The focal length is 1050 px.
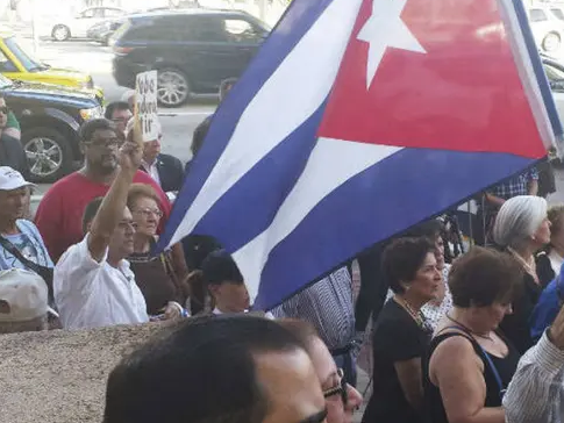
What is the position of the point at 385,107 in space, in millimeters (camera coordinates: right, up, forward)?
(298, 299, 3026)

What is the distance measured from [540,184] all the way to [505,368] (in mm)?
6148

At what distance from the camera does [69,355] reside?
345 centimetres

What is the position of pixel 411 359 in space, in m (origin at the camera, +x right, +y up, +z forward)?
(0.49, -0.56, 3.95)

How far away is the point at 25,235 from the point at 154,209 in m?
0.84

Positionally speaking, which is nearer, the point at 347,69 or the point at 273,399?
the point at 273,399

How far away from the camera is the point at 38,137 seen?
49.8ft

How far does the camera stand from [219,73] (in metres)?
23.5

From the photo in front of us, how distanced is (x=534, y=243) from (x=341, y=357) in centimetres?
131

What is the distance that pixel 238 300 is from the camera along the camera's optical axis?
177 inches

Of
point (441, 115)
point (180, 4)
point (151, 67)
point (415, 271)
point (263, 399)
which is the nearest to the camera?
point (263, 399)

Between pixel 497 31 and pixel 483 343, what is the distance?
4.26 ft

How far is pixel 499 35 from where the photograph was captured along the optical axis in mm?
2868

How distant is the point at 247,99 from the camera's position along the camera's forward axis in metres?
3.26

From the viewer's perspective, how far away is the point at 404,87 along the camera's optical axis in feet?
9.82

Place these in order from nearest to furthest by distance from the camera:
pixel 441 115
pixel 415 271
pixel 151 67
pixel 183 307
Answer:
1. pixel 441 115
2. pixel 415 271
3. pixel 183 307
4. pixel 151 67

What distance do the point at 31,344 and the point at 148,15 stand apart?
20726 mm

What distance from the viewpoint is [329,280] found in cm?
484

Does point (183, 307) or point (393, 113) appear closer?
point (393, 113)

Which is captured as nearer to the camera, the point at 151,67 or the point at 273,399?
the point at 273,399

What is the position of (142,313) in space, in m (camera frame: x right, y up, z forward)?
(-0.61, -0.45, 4.63)

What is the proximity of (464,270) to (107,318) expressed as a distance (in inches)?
60.7

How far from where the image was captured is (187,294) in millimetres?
5763
